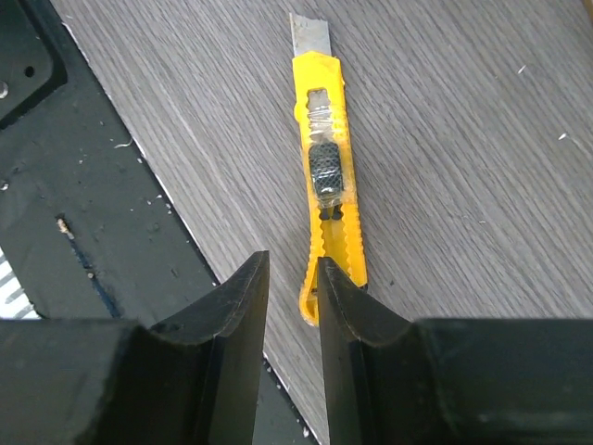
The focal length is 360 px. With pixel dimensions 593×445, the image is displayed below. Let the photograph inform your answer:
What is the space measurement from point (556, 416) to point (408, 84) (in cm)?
16.4

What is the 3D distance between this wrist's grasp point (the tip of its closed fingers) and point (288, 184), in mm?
48

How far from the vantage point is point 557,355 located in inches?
1.25

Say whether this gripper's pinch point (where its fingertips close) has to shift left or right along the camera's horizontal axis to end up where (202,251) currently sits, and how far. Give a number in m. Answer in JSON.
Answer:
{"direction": "left", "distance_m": 0.047}

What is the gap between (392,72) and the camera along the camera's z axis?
17.0cm

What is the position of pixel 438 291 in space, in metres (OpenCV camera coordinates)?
(0.066, 0.032, 0.169)

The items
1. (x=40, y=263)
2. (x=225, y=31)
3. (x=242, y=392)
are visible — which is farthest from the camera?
(x=40, y=263)

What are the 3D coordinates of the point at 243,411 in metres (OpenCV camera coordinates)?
(-0.013, 0.045, 0.087)

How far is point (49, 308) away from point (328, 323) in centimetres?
18.5

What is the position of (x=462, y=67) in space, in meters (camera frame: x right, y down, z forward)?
(0.075, -0.071, 0.164)

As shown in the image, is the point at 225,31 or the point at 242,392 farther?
the point at 225,31

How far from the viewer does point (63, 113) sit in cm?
20.0

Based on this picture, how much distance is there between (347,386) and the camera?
0.205 ft

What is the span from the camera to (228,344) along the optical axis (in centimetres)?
6.8

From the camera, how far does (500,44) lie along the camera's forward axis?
0.529 ft

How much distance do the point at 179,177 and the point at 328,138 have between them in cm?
8.2

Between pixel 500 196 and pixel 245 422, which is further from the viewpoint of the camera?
pixel 500 196

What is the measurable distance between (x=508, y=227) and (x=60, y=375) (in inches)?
6.93

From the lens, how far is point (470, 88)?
164 mm

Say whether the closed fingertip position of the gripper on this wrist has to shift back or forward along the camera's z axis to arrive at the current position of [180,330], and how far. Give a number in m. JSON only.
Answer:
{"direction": "back", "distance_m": 0.077}

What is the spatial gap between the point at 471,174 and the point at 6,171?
0.250m

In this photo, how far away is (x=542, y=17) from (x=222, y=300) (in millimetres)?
180

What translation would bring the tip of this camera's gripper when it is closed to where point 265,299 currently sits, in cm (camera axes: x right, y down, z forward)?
(-1.0, 1.2, -1.1)

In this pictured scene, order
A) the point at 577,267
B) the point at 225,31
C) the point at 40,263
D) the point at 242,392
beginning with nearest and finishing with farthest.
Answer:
the point at 242,392 → the point at 577,267 → the point at 225,31 → the point at 40,263

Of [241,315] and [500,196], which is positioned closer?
[241,315]

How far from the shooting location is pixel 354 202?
16.7 cm

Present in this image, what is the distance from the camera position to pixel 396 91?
17.0cm
